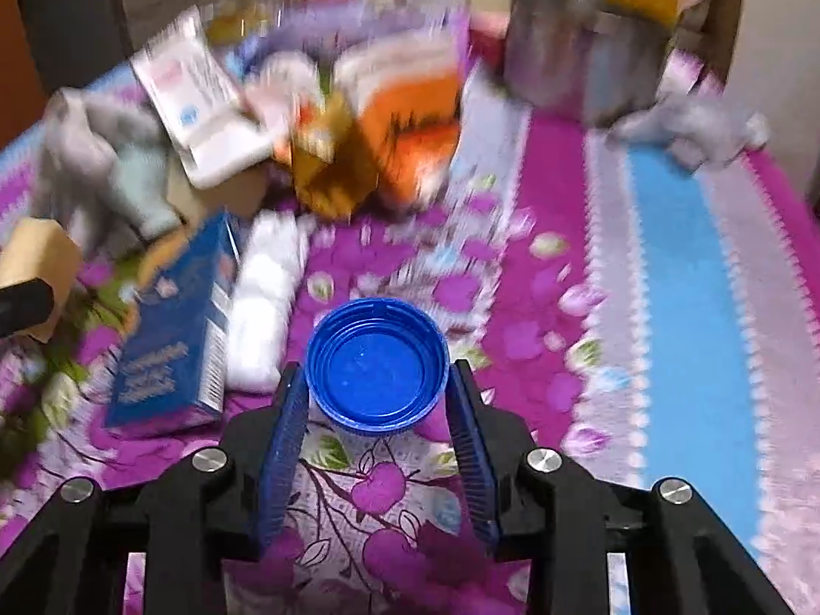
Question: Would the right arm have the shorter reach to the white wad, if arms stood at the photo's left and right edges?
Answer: no

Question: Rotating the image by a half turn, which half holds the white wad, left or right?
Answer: right

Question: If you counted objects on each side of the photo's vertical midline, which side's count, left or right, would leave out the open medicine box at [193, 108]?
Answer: right

